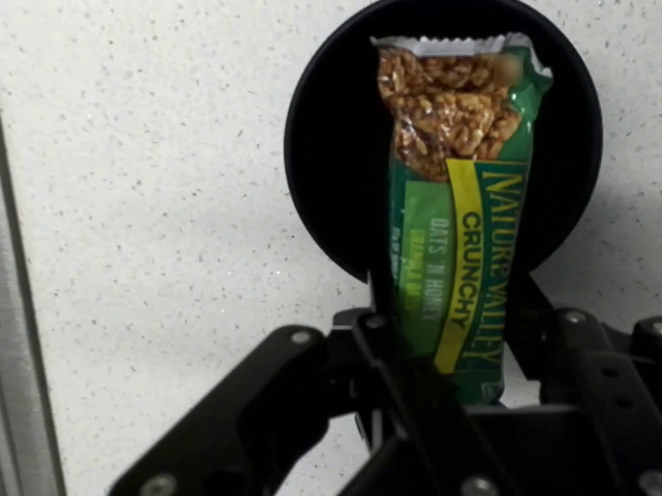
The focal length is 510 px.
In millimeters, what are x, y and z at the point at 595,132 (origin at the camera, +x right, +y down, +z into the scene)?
(89, -39, 167)

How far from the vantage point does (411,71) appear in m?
0.137

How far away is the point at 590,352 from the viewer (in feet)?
0.347

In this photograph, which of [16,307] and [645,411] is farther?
[16,307]

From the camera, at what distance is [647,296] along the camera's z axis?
0.264 meters

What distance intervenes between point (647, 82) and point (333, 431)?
0.256 metres

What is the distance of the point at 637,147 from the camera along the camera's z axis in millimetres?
242

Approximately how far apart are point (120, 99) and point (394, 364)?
0.227 metres

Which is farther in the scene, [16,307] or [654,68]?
[16,307]

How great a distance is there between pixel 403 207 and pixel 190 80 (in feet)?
0.546

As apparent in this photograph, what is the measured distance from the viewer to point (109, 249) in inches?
11.65

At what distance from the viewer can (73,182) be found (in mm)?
285

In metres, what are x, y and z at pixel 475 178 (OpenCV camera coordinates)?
(0.039, -0.019, 0.136)

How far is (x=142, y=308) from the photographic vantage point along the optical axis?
30.6cm

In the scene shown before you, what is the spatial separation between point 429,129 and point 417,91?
1.1cm

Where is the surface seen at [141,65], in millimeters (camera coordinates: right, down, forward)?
(-95, -92, 260)

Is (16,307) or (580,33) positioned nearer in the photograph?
(580,33)

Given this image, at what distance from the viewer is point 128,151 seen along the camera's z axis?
0.905 ft

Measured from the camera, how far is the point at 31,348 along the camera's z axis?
0.325m

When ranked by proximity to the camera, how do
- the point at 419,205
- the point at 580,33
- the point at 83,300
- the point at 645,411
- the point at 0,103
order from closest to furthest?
1. the point at 645,411
2. the point at 419,205
3. the point at 580,33
4. the point at 0,103
5. the point at 83,300

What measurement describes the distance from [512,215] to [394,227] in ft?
0.106

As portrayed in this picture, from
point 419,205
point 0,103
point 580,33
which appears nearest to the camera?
point 419,205
